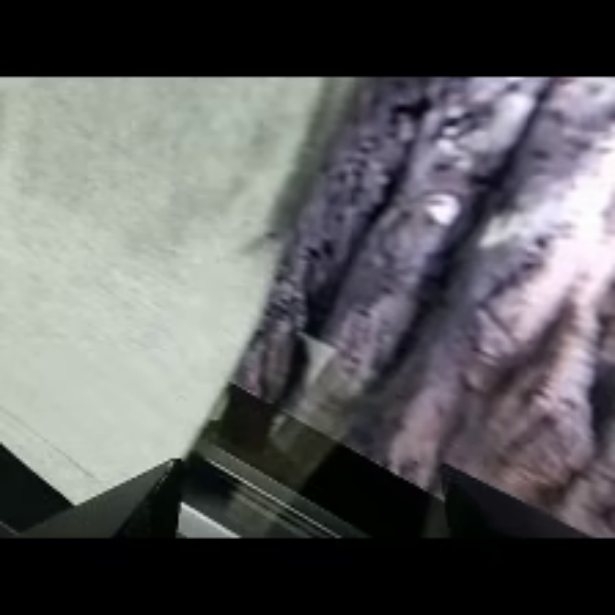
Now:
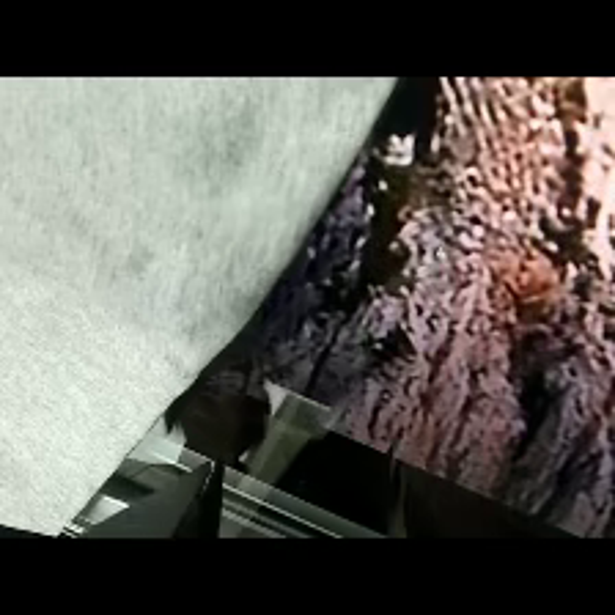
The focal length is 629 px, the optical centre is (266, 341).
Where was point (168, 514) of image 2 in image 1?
on the gripper
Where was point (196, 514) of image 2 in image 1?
on the gripper
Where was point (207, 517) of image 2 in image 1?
on the gripper
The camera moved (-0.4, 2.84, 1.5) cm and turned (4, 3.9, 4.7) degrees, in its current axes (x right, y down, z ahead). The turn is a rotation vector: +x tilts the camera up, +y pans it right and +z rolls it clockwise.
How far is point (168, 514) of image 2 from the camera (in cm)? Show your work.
In image 1: it moves with the camera, so can't triangulate
Estimated depth ≈ 14.9 cm
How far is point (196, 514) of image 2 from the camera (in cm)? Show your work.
In image 1: it moves with the camera, so can't triangulate
Estimated depth ≈ 16.8 cm
